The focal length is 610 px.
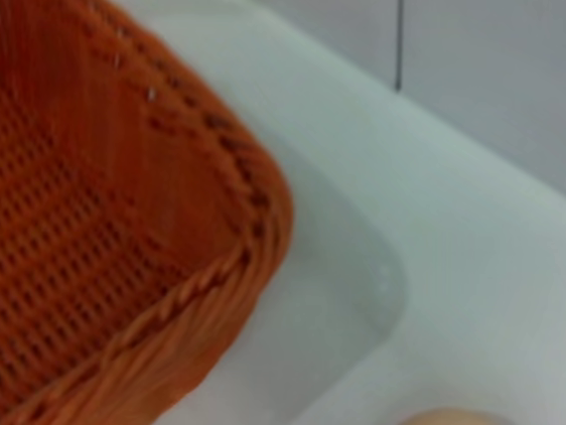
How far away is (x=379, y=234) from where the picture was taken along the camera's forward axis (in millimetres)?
271

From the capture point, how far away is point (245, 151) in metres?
0.19

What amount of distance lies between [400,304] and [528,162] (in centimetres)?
8.9

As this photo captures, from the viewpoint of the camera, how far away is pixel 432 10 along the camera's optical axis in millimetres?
261

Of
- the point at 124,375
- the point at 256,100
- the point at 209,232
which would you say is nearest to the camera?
the point at 124,375

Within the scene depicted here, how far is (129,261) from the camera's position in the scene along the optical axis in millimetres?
268

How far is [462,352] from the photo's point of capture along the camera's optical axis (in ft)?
0.77

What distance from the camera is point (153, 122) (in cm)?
23.1

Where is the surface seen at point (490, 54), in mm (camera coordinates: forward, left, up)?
(251, -86, 65)

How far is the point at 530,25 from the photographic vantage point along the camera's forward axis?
227 mm

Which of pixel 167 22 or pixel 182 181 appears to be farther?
pixel 167 22

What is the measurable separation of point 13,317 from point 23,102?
0.12 meters

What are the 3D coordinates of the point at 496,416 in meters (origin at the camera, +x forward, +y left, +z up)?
(0.221, -0.078, -0.074)

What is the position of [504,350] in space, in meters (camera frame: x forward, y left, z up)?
(0.234, -0.085, -0.053)

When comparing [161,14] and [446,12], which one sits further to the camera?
[161,14]

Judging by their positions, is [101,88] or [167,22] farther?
[167,22]

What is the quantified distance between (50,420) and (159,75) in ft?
0.40

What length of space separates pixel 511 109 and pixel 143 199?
0.16 meters

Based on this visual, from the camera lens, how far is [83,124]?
0.28 metres

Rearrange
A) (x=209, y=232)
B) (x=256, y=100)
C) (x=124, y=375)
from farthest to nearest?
(x=256, y=100), (x=209, y=232), (x=124, y=375)

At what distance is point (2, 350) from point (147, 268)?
6.5 centimetres

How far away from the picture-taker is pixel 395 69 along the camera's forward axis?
30.7 centimetres

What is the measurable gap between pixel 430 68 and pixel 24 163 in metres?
0.20
